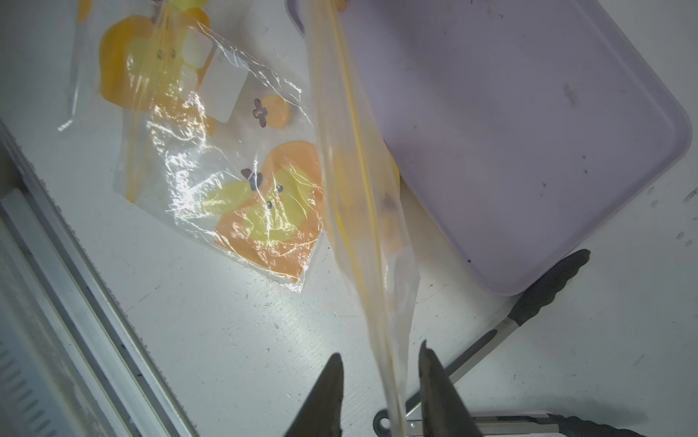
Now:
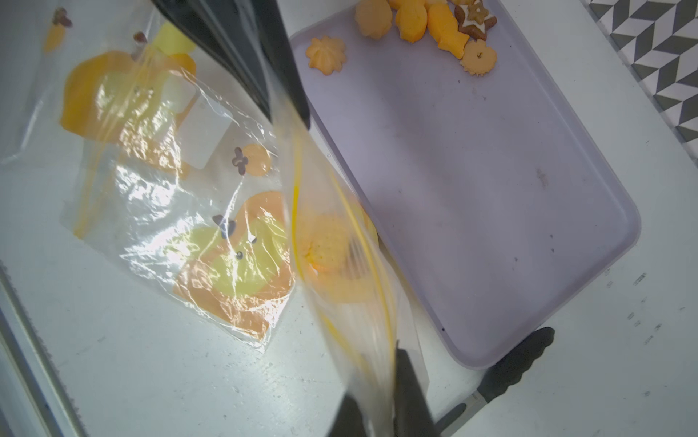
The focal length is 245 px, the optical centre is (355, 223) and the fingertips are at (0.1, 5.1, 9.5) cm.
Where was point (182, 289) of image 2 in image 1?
[222, 240]
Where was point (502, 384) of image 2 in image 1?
[534, 306]
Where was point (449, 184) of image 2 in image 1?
[467, 113]
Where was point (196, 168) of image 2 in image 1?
[220, 122]
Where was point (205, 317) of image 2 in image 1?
[244, 263]
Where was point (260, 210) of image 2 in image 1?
[284, 160]
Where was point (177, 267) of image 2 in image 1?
[216, 219]
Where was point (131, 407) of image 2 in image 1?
[188, 344]
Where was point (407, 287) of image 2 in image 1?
[429, 222]
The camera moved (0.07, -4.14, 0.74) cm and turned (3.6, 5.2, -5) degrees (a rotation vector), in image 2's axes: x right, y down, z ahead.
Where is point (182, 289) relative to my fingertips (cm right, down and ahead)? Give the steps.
In image 1: (222, 240)
Lens distortion: small, but non-square pixels can throw off triangulation
Estimated depth ≈ 23.7 cm
Right of the camera ≈ -16.8 cm
Down from the camera ≈ 6.0 cm
Offset = (right, down, depth) - fingertips = (-16.8, 6.0, 23.7) - (0.1, 5.1, 9.5) = (-16.9, 0.9, 14.2) cm
Between the fingers? no
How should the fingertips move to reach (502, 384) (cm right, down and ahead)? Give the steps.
In image 1: (534, 306)
Lens distortion: small, but non-square pixels can throw off triangulation
Estimated depth ≈ 24.6 cm
Right of the camera ≈ 14.8 cm
Down from the camera ≈ 15.0 cm
Offset = (right, down, depth) - fingertips = (14.8, 15.0, 24.6) - (0.1, 5.1, 9.5) = (14.7, 9.9, 15.1) cm
Between the fingers? no
